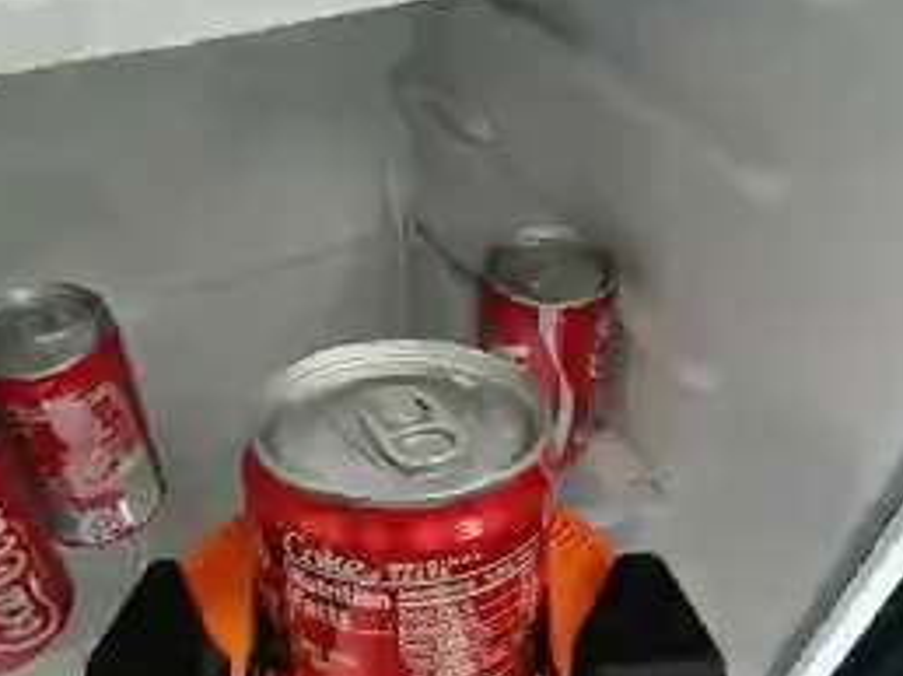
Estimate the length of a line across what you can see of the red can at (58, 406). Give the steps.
True size ≈ 10.6 cm
Endpoints: (23, 287), (100, 546)
Size in the image = √((100 - 23)² + (546 - 287)²) = 270 px
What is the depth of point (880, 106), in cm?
22.4
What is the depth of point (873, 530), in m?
0.281
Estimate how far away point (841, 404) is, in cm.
26.8
